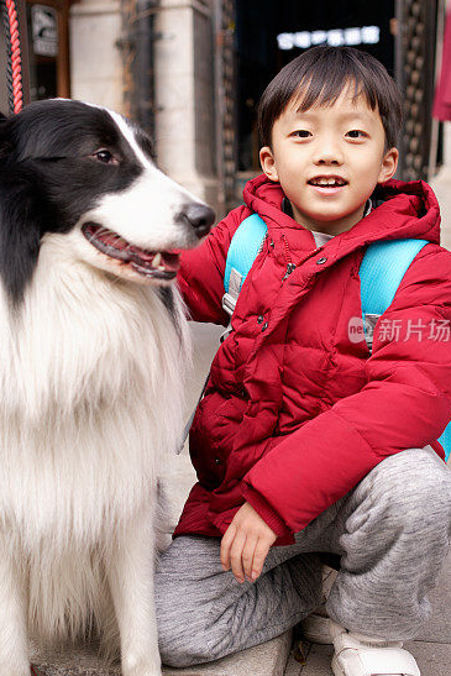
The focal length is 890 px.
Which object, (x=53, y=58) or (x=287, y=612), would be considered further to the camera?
(x=53, y=58)

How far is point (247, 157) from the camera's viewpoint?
9.10 meters

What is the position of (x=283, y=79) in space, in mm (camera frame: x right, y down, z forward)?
(136, -604, 2086)

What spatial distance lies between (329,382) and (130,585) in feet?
2.06

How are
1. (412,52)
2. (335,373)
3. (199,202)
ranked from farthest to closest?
(412,52) → (335,373) → (199,202)

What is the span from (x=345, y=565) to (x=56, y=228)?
1001 mm

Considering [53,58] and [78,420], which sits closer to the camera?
[78,420]

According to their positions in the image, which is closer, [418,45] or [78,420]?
[78,420]

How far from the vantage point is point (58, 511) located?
179 cm

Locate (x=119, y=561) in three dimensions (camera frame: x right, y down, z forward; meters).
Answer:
(-0.23, 0.48, 1.93)

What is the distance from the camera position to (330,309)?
80.0 inches

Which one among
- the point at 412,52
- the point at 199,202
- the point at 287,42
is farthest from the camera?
the point at 287,42

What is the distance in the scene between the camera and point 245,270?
2177mm

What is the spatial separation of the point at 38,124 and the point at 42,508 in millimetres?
755

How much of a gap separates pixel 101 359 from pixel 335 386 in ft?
1.92

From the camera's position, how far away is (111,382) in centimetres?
176

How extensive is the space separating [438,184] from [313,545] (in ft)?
18.5

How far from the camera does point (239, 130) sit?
28.6ft

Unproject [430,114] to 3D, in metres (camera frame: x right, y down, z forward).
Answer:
(1.79, -1.96, 7.82)

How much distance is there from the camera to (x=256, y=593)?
2.19 meters

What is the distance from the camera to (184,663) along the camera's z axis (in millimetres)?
2047

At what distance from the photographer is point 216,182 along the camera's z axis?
8.05 metres

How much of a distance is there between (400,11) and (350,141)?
17.2 ft
